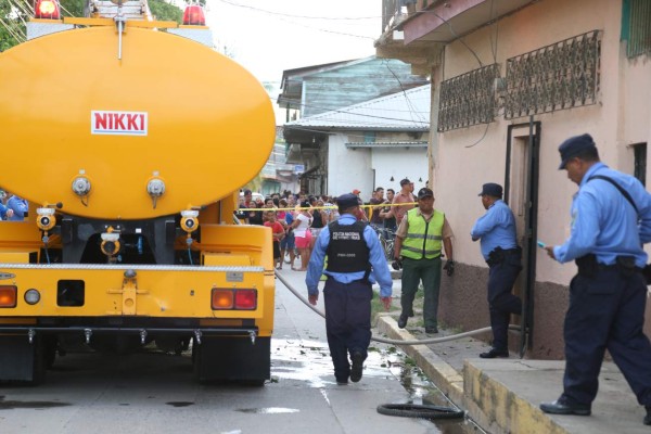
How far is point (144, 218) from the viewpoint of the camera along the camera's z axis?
890 cm

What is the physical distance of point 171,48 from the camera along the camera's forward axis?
884cm

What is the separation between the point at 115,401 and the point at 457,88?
6.90 meters

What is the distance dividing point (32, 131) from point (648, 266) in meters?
4.63

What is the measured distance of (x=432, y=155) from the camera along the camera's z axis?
16.2 meters

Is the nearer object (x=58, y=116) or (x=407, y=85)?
(x=58, y=116)

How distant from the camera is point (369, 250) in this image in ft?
33.6

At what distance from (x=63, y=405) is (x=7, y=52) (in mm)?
2756

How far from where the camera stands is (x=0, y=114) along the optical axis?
852cm

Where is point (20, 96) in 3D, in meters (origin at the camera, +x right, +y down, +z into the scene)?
(-2.33, -0.92, 8.58)

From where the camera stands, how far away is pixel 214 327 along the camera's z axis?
880 cm

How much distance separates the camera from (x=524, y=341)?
11094mm

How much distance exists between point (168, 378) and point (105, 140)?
2.74 metres

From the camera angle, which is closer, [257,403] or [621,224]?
[621,224]

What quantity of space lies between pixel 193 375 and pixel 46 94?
3234mm

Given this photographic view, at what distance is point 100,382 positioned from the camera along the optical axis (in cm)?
998

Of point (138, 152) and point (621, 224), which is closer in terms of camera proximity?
point (621, 224)

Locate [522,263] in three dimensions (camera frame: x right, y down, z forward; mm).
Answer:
(1974, 462, 11258)

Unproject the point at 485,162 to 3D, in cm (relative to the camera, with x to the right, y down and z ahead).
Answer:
(185, -63, 1298)

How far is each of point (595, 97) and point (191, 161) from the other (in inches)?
142

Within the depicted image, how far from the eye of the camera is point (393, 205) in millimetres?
25594

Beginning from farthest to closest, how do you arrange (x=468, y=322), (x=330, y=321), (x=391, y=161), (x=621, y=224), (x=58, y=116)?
(x=391, y=161)
(x=468, y=322)
(x=330, y=321)
(x=58, y=116)
(x=621, y=224)

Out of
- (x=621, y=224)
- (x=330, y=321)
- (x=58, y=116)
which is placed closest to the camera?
(x=621, y=224)
